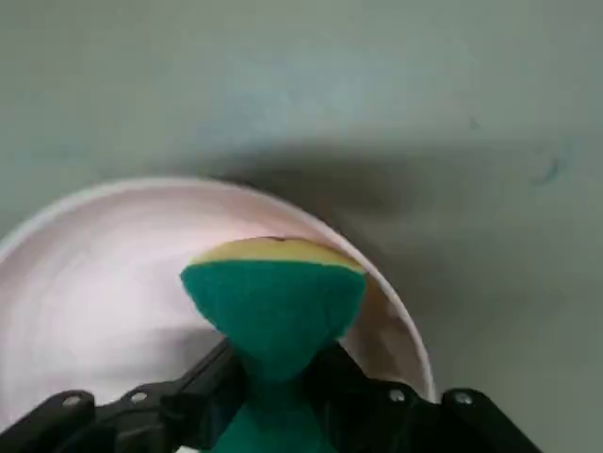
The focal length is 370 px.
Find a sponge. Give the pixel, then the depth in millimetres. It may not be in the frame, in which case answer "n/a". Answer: (274, 305), 125 millimeters
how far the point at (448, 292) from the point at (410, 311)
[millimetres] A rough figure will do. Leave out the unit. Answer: 18
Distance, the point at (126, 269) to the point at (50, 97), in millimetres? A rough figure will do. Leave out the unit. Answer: 76
